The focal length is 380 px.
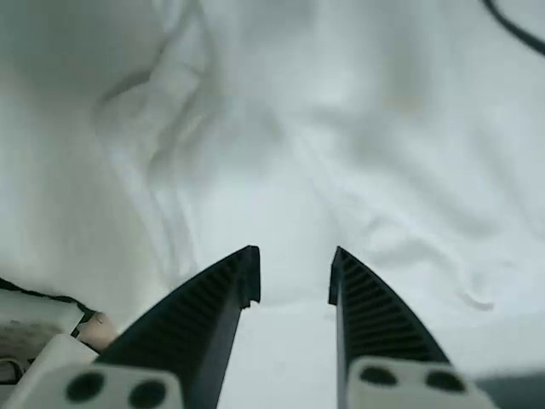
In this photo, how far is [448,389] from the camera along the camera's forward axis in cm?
7.2

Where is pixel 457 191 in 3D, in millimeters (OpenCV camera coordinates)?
(72, -6, 157)

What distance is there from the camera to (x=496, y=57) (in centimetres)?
13.1

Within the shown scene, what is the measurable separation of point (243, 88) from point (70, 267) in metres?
0.135

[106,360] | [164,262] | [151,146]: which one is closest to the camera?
[106,360]

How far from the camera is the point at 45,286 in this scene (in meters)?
0.210

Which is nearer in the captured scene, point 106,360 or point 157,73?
point 106,360

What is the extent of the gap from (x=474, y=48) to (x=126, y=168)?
14.3 centimetres

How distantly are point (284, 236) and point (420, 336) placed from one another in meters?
0.094

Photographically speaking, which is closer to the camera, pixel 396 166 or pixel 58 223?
pixel 396 166

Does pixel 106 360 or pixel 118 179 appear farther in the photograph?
pixel 118 179

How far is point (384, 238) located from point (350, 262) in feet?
0.171

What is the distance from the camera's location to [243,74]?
5.63 inches

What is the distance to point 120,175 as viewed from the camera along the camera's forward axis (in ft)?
0.558

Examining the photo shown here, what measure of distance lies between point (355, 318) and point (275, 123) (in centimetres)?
8.4

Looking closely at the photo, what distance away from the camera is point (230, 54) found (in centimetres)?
14.0

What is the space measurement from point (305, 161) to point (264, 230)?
0.039 meters

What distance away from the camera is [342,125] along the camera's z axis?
14.8 centimetres

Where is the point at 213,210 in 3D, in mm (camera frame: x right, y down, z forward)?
(-30, 3, 174)

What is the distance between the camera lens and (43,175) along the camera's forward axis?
17.5cm

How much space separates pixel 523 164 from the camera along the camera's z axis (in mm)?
148

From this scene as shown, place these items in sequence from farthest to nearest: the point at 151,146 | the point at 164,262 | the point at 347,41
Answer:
the point at 164,262 → the point at 151,146 → the point at 347,41

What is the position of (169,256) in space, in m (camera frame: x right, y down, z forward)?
(-0.055, 0.026, 0.190)
